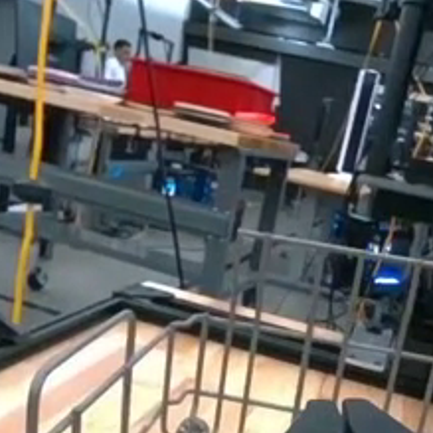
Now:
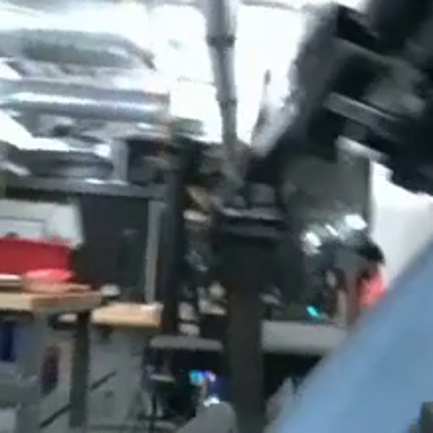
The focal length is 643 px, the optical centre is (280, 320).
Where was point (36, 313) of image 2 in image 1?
[240, 150]
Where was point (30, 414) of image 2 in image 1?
[219, 246]
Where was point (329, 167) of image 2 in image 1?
moved
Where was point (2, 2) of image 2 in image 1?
out of view
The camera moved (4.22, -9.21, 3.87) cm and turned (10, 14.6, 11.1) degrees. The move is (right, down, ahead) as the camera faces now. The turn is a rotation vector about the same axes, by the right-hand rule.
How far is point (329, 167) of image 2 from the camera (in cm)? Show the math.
Same point in image 1: it moved, so can't triangulate
Estimated depth ≈ 38.9 cm
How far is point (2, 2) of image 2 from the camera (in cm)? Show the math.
Same point in image 1: out of view, so can't triangulate
Estimated depth ≈ 421.5 cm
